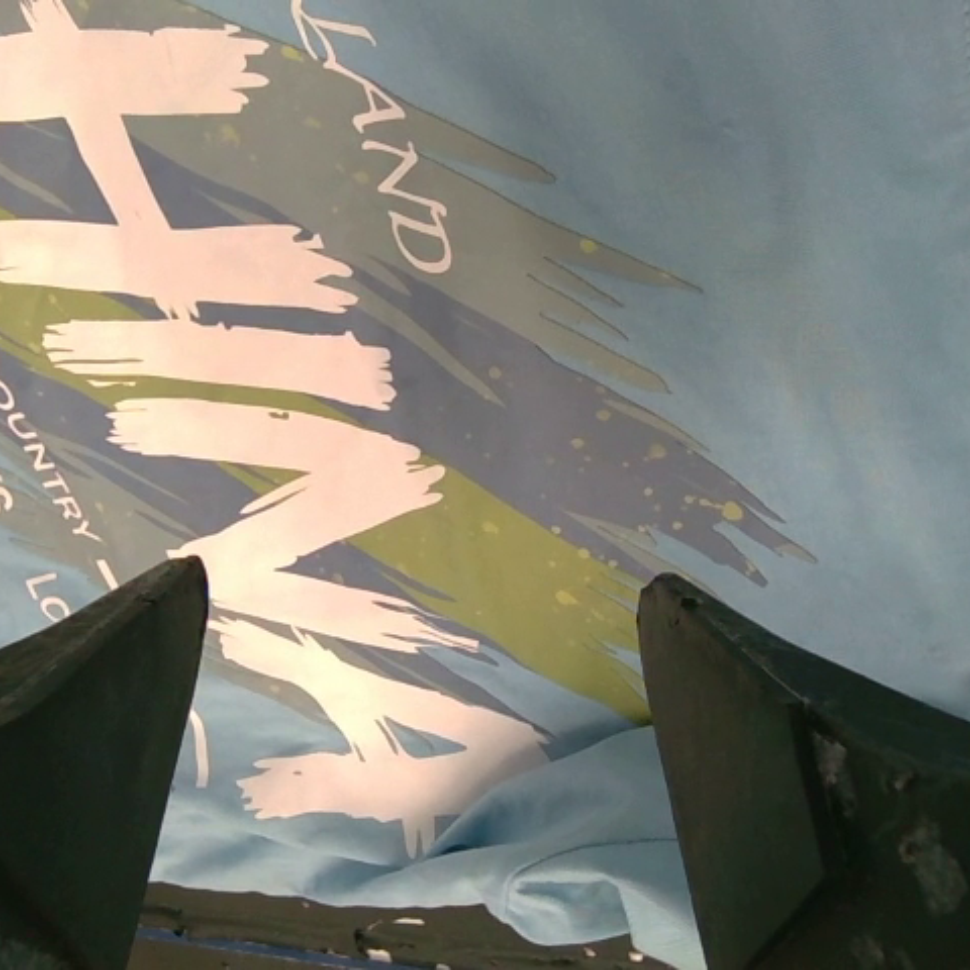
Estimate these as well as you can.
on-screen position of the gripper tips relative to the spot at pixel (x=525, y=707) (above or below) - above
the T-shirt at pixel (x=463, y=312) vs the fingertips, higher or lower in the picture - higher
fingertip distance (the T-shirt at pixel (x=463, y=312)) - 3.3 inches
